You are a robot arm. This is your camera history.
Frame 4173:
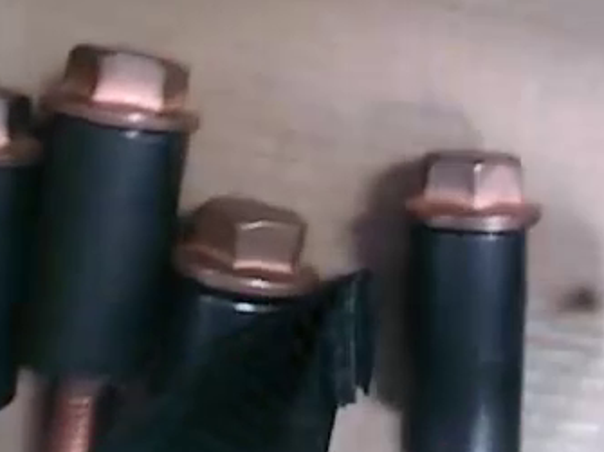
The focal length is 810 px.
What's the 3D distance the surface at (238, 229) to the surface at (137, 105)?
Around 0.020 m.
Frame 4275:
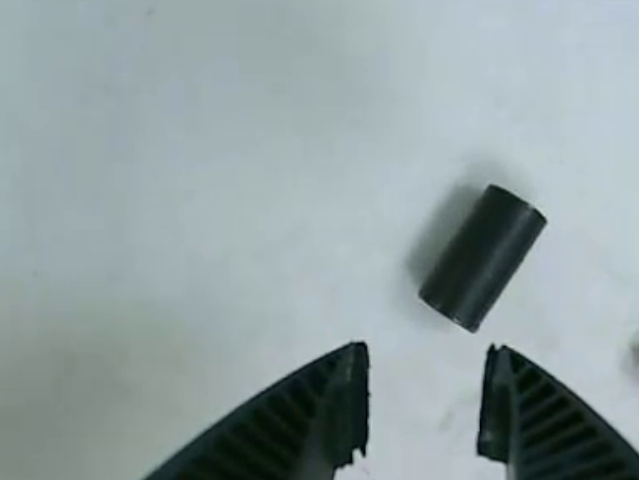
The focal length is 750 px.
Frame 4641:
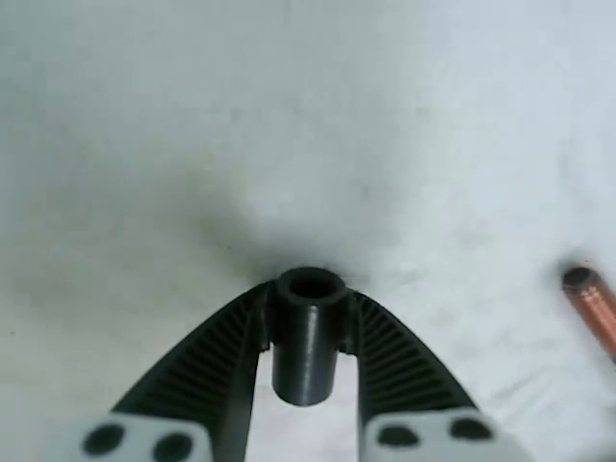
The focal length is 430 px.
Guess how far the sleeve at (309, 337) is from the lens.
Around 0.119 m.
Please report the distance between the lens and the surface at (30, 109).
Around 0.110 m.
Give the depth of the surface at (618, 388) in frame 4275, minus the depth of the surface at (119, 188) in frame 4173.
0.085 m.
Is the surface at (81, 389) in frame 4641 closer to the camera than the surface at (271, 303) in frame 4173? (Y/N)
N.
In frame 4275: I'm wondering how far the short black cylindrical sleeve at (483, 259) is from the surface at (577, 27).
Around 0.066 m.
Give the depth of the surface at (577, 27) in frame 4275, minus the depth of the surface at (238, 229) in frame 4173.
0.086 m.
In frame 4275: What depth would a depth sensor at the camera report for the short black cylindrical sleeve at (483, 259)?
Around 0.184 m.
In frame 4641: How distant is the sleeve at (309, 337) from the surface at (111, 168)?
Around 0.070 m.
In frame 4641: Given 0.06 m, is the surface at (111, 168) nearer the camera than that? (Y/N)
N.
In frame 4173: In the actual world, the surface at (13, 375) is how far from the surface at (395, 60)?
Around 0.068 m.
